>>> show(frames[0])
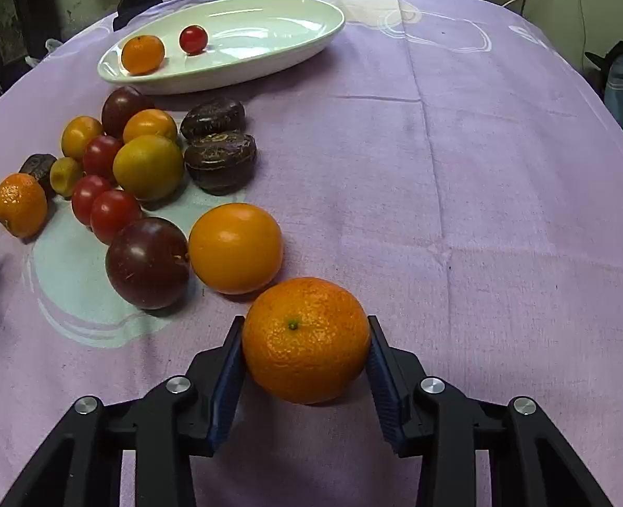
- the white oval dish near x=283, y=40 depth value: 27.3 cm
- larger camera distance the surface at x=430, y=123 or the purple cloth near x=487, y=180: The surface at x=430, y=123
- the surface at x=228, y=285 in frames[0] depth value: 12.0 cm
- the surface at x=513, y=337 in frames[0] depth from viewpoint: 11.9 cm
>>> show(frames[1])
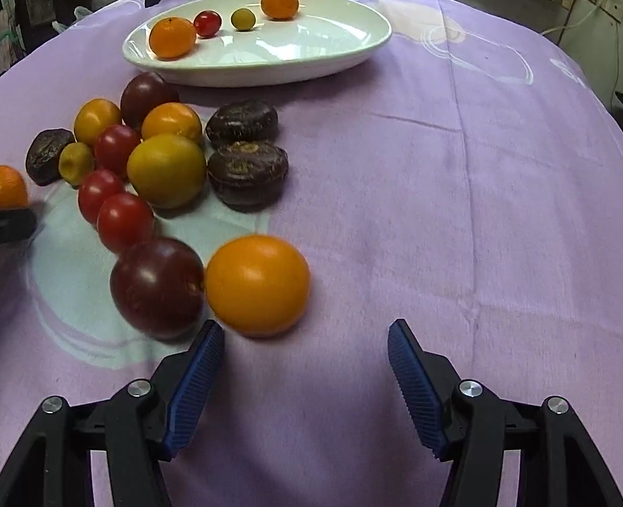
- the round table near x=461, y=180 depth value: 17.7 cm
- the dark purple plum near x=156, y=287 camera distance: 10.0 cm
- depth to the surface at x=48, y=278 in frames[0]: 13.8 cm
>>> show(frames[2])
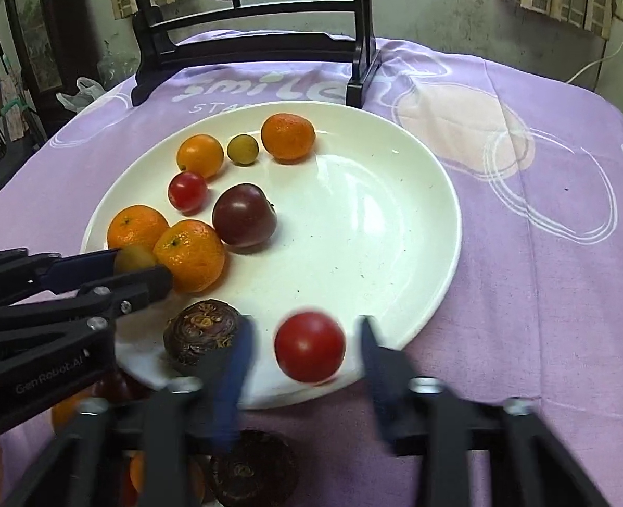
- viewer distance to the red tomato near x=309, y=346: 10.0 cm
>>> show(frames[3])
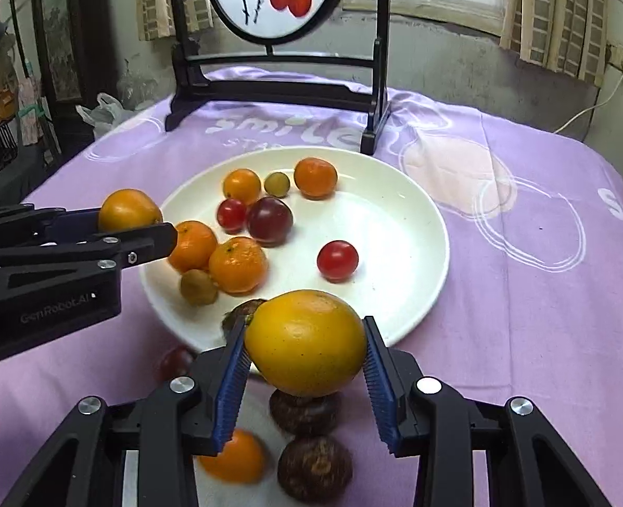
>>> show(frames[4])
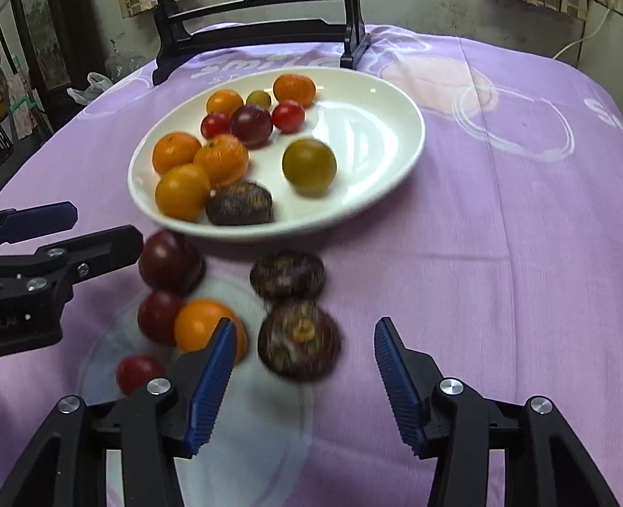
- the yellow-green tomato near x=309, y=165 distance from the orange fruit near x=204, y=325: 12.3 cm
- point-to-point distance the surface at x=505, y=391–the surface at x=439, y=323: 5.6 cm
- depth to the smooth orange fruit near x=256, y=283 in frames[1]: 10.4 cm
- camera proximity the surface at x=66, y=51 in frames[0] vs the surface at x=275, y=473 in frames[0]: The surface at x=275, y=473 in frames[0]
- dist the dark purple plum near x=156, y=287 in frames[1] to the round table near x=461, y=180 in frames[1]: 17.3 cm
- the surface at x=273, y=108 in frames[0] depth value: 21.2 cm
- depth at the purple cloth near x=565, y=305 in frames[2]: 15.9 cm
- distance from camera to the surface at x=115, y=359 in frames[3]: 20.7 cm
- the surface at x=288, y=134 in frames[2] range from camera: 23.6 cm
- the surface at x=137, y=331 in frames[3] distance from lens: 22.5 cm
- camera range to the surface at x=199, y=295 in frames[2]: 18.7 cm
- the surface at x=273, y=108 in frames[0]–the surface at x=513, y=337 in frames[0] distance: 20.6 cm
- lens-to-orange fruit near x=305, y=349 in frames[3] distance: 9.4 cm
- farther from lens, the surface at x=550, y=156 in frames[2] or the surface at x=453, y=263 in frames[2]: The surface at x=550, y=156 in frames[2]
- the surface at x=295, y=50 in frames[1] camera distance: 24.9 cm
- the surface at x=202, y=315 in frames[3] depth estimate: 22.6 cm
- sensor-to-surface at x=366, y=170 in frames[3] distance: 32.1 cm
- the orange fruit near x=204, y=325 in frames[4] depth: 15.4 cm
